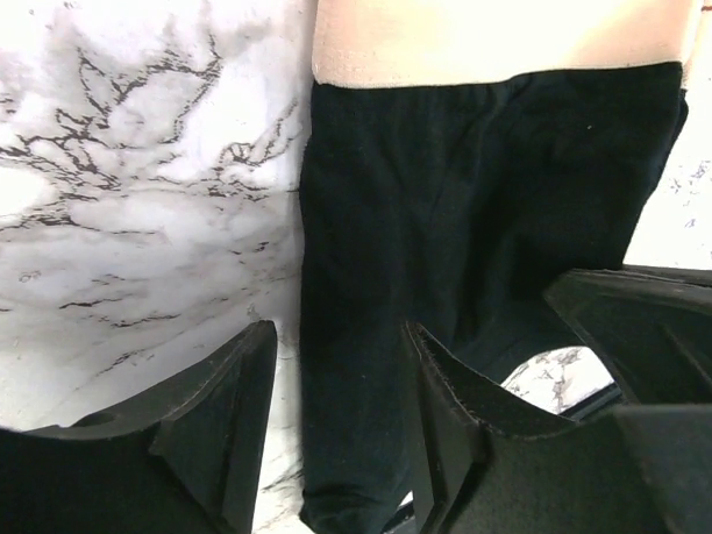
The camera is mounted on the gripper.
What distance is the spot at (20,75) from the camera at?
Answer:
3.5 in
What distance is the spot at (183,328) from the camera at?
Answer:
5.3 in
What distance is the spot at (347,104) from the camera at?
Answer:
5.1 in
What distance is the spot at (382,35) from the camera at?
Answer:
4.9 in
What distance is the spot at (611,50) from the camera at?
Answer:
6.1 in
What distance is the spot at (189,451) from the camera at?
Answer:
2.8 in
